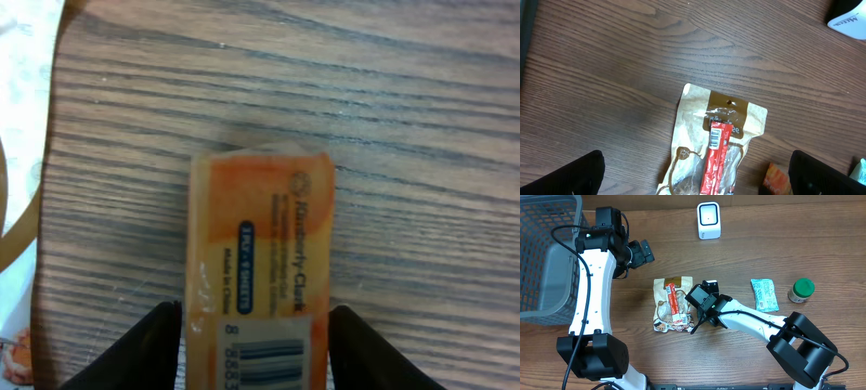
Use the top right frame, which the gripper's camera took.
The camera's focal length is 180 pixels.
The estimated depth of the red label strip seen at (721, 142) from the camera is 26.7 cm.
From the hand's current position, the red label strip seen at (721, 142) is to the right.
